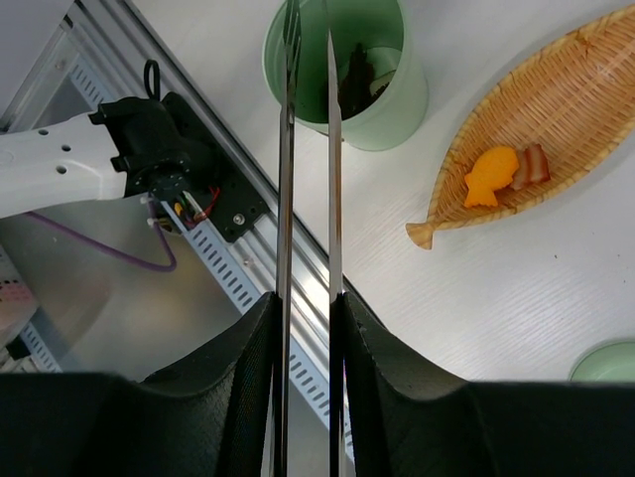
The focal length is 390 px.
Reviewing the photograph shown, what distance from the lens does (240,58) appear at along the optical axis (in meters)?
0.456

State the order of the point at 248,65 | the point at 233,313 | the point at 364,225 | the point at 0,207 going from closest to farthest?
the point at 0,207, the point at 364,225, the point at 248,65, the point at 233,313

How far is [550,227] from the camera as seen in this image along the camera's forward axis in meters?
0.362

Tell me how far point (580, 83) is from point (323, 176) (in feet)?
0.829

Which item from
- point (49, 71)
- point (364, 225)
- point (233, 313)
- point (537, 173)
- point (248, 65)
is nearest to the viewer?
point (537, 173)

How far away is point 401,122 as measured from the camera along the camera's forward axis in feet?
1.104

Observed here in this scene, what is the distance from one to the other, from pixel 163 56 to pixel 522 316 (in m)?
0.518

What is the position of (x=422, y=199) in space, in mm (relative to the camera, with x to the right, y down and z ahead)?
(108, -44, 401)

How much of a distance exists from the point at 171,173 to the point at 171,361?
29.7 centimetres

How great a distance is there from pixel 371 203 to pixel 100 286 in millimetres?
426

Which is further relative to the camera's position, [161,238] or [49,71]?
[49,71]

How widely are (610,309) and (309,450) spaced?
1.210ft

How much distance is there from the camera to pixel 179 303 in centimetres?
52.5

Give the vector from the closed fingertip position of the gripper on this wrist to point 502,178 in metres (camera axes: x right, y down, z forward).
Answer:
(0.169, -0.077, 0.196)

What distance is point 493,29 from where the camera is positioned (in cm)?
36.0

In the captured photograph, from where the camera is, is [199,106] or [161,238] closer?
[199,106]

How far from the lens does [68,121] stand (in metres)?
0.326

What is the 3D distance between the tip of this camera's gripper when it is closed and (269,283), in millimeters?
328

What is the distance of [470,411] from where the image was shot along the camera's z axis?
0.033m

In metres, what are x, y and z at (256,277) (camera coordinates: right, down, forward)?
(-0.074, 0.044, 0.476)

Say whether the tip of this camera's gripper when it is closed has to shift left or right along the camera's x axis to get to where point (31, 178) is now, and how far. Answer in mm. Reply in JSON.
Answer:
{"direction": "left", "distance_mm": 218}

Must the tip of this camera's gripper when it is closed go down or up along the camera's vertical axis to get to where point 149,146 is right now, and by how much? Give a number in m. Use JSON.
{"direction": "up", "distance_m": 0.107}

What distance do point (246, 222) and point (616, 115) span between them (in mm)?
372

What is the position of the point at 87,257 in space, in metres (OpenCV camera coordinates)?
(-0.343, 0.024, 0.577)

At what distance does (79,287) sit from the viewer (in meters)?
0.591

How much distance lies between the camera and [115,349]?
579 mm

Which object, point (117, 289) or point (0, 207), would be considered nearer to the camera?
point (0, 207)
